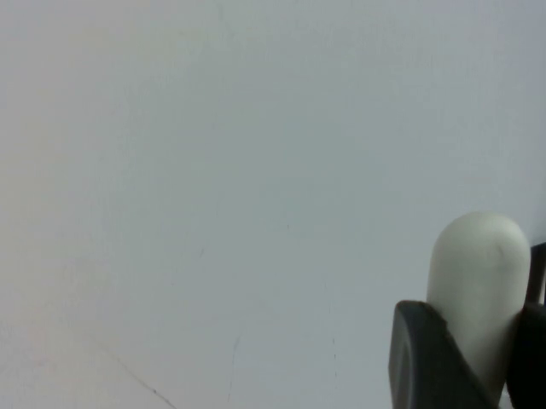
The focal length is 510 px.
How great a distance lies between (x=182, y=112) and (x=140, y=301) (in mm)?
117

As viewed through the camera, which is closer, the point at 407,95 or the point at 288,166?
the point at 288,166

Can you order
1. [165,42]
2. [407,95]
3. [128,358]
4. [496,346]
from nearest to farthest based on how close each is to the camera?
1. [496,346]
2. [165,42]
3. [128,358]
4. [407,95]

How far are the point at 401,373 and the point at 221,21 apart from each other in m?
0.260

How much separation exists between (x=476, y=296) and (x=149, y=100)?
0.220 metres

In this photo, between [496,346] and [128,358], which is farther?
[128,358]

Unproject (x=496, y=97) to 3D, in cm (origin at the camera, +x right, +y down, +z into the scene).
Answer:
(21.0, -10.6, 48.5)

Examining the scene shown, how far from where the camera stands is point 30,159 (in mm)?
250

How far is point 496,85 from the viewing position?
482 millimetres

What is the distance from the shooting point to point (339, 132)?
38.7cm

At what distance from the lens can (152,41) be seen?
28.2 centimetres

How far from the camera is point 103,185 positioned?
28.1 centimetres

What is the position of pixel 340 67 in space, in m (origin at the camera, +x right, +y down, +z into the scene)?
(0.051, -0.105, 0.378)

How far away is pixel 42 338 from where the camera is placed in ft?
0.898

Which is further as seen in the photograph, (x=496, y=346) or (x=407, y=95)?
(x=407, y=95)

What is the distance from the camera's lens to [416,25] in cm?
41.7

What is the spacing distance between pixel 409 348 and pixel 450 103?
40.3cm

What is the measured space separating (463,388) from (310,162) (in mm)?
305

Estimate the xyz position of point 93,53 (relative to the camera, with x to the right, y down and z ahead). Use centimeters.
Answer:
(-8.9, -8.0, 26.2)

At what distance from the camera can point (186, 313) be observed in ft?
1.118

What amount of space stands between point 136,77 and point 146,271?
0.373 ft

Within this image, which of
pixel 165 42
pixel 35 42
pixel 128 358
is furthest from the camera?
pixel 128 358

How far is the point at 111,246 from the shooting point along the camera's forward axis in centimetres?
29.3
